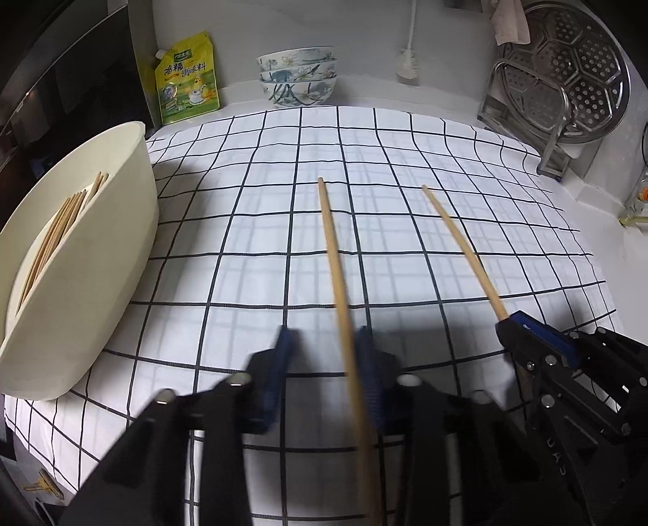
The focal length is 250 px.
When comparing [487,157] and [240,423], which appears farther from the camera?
[487,157]

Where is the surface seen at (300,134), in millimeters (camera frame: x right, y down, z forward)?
(-28, -164, 264)

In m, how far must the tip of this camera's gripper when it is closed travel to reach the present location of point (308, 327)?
0.01

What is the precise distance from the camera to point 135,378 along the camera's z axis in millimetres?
107

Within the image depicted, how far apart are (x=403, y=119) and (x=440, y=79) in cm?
24.9

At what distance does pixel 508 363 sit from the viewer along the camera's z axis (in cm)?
11.6

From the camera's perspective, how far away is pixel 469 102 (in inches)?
14.84

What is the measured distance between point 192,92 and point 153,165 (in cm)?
21.4

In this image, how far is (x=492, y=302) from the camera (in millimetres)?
142

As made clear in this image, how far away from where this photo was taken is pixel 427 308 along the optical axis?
0.463ft

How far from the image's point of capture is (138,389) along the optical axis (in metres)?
0.10

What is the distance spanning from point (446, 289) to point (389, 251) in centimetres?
4.7

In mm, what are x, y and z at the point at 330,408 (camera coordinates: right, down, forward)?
(3, 67, 108)

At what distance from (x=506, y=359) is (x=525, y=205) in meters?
0.20

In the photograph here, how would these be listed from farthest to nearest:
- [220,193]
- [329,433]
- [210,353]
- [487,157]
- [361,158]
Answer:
[487,157] > [361,158] > [220,193] > [210,353] > [329,433]

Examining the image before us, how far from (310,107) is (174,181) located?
19.5cm

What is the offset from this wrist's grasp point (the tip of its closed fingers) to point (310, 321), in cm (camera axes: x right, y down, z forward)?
(-0.7, -0.7, 0.5)

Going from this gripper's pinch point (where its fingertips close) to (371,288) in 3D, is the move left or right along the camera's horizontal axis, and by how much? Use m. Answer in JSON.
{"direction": "right", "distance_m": 0.030}

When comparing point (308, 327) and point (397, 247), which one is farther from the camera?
point (397, 247)

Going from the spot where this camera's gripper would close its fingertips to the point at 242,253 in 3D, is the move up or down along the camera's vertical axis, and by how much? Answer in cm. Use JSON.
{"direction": "up", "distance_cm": 4.7}

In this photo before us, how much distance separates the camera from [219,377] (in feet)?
0.37

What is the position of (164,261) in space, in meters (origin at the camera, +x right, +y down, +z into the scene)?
(-0.119, -0.007, 0.158)

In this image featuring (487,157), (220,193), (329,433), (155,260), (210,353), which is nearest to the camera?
(329,433)

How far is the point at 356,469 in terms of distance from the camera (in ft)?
0.29

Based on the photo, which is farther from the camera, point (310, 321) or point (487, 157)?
point (487, 157)

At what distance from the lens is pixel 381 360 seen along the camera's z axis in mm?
91

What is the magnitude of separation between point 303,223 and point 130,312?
0.472 ft
